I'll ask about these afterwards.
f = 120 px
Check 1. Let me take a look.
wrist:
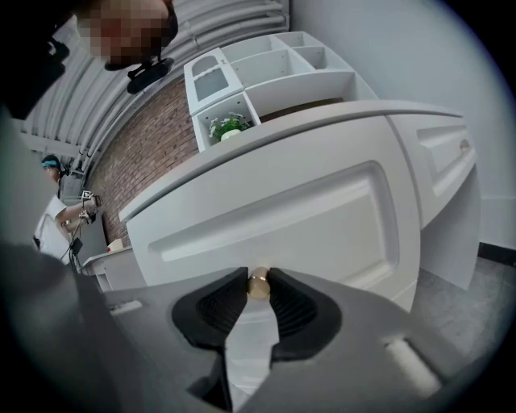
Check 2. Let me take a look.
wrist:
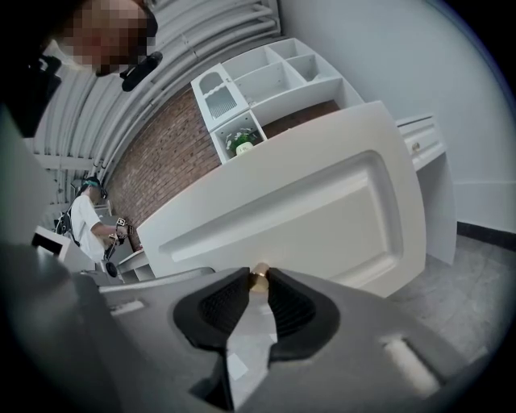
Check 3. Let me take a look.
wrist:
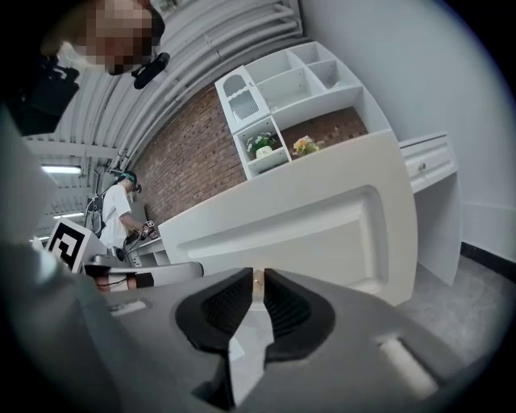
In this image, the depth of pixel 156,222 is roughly 65.4 inches.
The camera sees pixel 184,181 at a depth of 53.8 inches.
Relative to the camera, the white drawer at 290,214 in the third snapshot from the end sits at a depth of 4.3 inches.
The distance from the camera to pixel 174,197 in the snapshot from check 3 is 57.1 inches.
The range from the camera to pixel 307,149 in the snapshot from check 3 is 26.5 inches.
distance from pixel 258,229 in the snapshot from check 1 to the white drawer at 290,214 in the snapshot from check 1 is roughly 1.3 inches
